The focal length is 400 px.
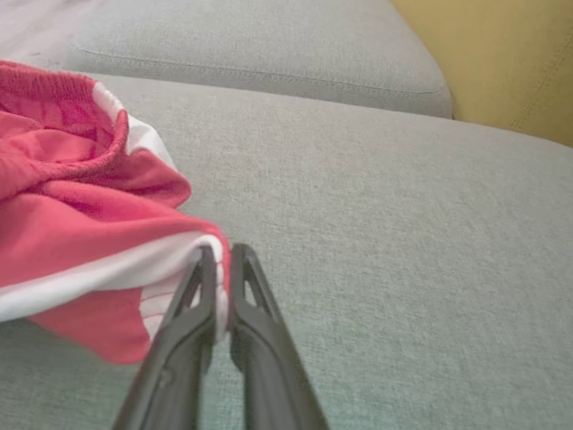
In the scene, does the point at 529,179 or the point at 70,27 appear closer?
the point at 529,179

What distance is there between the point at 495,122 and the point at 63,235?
1.844 ft

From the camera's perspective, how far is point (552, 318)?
220mm

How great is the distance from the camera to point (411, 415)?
0.535 ft

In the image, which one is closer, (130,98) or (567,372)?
(567,372)

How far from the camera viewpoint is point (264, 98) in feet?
1.184

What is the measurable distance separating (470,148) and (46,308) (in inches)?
13.60

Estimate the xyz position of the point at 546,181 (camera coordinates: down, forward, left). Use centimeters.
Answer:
(-2.6, 34.0, -19.9)

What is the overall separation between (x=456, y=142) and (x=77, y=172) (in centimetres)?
31.8

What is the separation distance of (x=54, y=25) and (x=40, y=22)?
0.067 meters

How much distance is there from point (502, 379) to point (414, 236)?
0.276 ft

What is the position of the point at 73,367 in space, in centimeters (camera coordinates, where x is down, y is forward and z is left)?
(6.0, 14.0, 8.3)

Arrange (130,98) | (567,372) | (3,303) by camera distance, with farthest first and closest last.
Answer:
(130,98)
(567,372)
(3,303)

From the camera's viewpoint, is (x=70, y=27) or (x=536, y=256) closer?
(x=536, y=256)

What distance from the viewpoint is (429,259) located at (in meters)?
0.230

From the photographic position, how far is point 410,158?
0.316 metres

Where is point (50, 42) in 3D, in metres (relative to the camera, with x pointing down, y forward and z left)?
(-0.615, 1.286, 0.829)

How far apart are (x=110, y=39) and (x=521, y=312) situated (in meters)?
0.526

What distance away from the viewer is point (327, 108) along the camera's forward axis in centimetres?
37.3

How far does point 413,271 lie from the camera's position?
220 millimetres

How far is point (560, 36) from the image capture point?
1.546ft

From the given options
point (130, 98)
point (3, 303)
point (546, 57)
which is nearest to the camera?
point (3, 303)

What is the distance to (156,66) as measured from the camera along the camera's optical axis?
1.605ft
